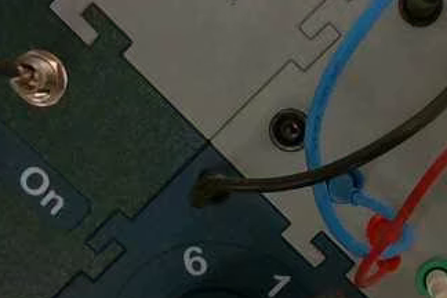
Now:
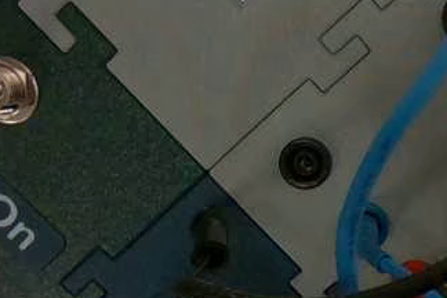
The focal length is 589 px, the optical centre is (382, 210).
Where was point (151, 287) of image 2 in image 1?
[163, 243]
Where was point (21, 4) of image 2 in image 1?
[52, 7]
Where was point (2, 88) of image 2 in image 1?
[37, 76]
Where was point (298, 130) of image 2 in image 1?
[284, 102]
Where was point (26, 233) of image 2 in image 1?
[57, 200]
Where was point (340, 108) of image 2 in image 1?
[317, 83]
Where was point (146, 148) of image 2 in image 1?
[158, 122]
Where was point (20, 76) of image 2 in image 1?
[51, 65]
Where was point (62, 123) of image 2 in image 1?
[87, 104]
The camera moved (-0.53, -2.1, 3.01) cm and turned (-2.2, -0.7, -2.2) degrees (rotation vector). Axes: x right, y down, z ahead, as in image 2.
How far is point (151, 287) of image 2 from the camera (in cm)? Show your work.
Match in image 1: (163, 243)
Lens distortion: small
Without the rotation = (163, 243) rotated by (2.2, 0.7, 2.2) degrees = (171, 212)
Shift in y = 212 − 287 = -75 px
Pixels from centre = 212 − 210 = 2 px
Depth = (focal length × move down − pixels from centre × move ahead) ÷ shift = (589 × (-2.1) − 2 × 3.01) ÷ (-75) = (-1236.9 − 6.02) ÷ (-75) = -1242.92 ÷ (-75) = 16.6 cm
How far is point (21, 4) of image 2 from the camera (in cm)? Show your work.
Match in image 1: (52, 7)
Lens distortion: too large to triangulate
Depth ≈ 14.4 cm
